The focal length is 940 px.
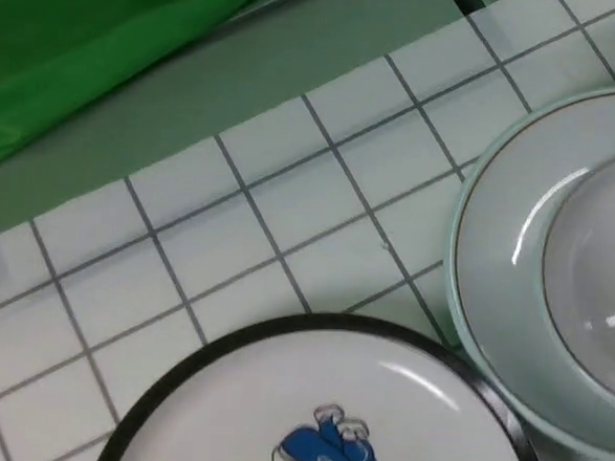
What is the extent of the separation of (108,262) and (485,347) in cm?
17.8

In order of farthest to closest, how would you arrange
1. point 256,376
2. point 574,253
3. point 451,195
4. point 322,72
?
1. point 322,72
2. point 451,195
3. point 256,376
4. point 574,253

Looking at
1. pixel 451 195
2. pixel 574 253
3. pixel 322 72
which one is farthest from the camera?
pixel 322 72

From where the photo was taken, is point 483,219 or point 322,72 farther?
point 322,72

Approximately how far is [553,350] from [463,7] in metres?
0.185

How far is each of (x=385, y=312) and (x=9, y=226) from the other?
180 millimetres

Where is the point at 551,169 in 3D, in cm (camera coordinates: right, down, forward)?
(11.2, -2.8, 42.6)

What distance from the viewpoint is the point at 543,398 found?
1.273 ft

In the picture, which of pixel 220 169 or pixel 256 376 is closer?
pixel 256 376

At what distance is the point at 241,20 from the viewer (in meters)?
0.489

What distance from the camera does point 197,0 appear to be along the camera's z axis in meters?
0.475

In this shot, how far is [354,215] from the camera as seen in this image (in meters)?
0.444

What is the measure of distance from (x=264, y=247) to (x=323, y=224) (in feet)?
0.095

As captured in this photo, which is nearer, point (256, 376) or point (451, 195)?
point (256, 376)

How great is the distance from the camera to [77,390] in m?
0.433

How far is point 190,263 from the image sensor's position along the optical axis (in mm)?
447

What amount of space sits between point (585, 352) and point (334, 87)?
184mm

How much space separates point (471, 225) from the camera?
0.417 m

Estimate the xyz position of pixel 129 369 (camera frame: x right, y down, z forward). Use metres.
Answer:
(-0.077, 0.061, 0.433)

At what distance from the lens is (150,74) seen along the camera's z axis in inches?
19.04

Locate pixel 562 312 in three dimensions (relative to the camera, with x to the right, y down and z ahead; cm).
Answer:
(10.2, 3.3, 37.2)

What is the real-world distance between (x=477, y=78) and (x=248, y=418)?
19.5 centimetres

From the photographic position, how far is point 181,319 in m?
0.438
